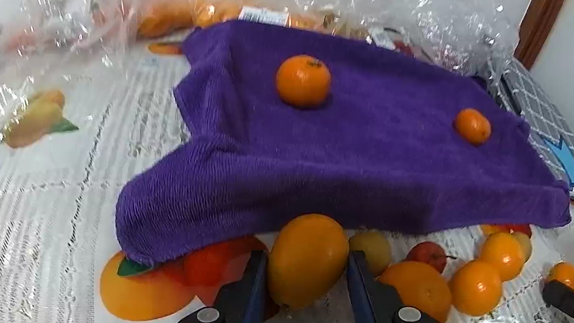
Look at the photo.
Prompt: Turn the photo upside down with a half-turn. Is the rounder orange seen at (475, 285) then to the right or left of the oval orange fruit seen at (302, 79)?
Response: Left.

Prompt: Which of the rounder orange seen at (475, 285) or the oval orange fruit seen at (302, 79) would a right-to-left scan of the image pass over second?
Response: The oval orange fruit.

